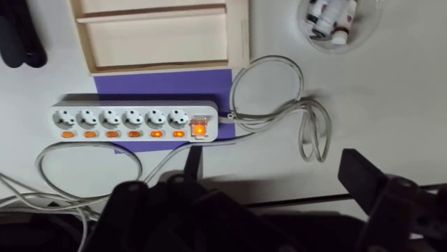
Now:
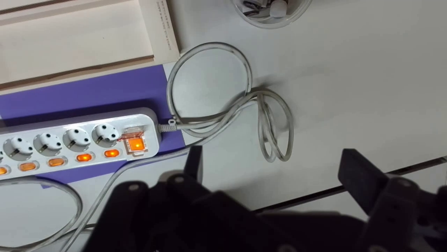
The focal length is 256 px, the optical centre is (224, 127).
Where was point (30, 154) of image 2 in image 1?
[116, 124]
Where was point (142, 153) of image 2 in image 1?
[203, 137]
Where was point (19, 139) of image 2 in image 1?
[109, 111]
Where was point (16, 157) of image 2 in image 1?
[105, 125]
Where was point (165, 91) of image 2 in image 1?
[229, 90]
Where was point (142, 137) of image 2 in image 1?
[205, 125]
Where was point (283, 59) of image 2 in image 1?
[333, 77]
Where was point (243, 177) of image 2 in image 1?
[277, 171]
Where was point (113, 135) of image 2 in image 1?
[181, 119]
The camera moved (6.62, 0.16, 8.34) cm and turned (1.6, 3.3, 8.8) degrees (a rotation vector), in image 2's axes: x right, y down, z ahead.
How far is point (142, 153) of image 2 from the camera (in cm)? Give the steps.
Same point in image 1: (203, 137)
Lens distortion: small
Corrected for the turn = (203, 137) rotated by (-1.6, -3.3, -8.8) degrees = (190, 148)
Shift in x = 190 − 142 = 48 px
Pixels from centre = 190 − 224 = -34 px
Depth = (focal length × move right − pixels from centre × move ahead) ÷ shift = (256 × 6.62 − (-34) × 8.34) ÷ 48 = (1694.72 − (-283.56)) ÷ 48 = 1978.28 ÷ 48 = 41.2 cm
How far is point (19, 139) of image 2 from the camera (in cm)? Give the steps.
Same point in image 1: (109, 111)
Lens distortion: small
Corrected for the turn = (109, 111) rotated by (-1.6, -3.3, -8.8) degrees = (90, 137)
Shift in x = 90 − 19 = 71 px
Pixels from centre = 90 − 224 = -134 px
Depth = (focal length × move right − pixels from centre × move ahead) ÷ shift = (256 × 6.62 − (-134) × 8.34) ÷ 71 = (1694.72 − (-1117.56)) ÷ 71 = 2812.28 ÷ 71 = 39.6 cm
